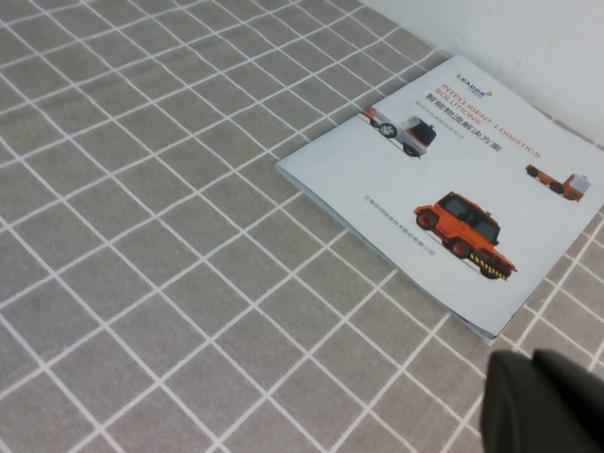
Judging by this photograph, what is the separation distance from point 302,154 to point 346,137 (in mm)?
52

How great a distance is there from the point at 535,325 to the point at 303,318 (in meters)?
0.180

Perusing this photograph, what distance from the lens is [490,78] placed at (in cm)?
62.5

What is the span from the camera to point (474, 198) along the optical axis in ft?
1.638

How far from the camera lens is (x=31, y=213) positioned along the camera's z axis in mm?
383

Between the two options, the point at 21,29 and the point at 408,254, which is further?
the point at 21,29

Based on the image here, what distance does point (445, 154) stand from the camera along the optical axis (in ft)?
1.731

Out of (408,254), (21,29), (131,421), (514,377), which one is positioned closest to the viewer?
(514,377)

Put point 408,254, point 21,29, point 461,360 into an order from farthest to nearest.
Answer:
1. point 21,29
2. point 408,254
3. point 461,360

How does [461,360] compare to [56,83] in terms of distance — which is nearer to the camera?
[461,360]

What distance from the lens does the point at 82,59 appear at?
1.596 ft

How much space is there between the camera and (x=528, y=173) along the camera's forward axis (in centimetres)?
54.0

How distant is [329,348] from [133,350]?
0.404 ft

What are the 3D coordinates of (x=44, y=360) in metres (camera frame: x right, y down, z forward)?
(-0.144, 0.069, 0.327)

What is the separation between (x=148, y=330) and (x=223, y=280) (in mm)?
60

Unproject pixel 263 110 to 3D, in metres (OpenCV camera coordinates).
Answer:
(-0.032, -0.113, 0.506)

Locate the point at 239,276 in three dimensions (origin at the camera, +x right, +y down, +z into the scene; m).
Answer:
(-0.042, 0.026, 0.393)

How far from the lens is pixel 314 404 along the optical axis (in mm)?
349

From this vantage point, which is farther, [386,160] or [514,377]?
[386,160]

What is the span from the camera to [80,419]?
0.312 metres

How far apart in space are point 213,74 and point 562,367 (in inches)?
18.35

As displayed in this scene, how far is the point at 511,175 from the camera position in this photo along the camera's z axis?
0.533 m

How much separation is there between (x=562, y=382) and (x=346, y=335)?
0.289 meters
